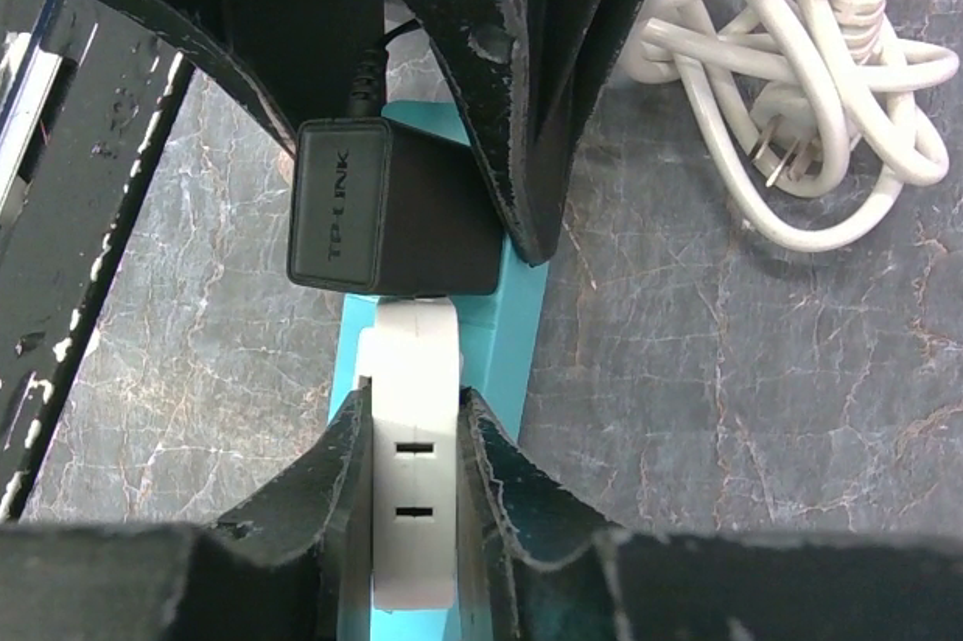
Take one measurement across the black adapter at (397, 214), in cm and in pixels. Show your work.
Real size ≈ 3.3 cm
Edge pixels: (391, 294), (404, 125)
Size in pixels = sqrt((404 - 391)^2 + (294 - 125)^2) = 169 px
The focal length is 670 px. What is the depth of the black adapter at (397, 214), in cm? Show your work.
Distance = focal length * real size / size in pixels = 670 * 3.3 / 169 = 13.1 cm
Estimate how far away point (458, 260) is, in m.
0.15
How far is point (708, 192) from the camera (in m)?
0.23
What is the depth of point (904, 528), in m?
0.22
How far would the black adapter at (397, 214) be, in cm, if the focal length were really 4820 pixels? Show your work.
Distance = focal length * real size / size in pixels = 4820 * 3.3 / 169 = 94.1 cm
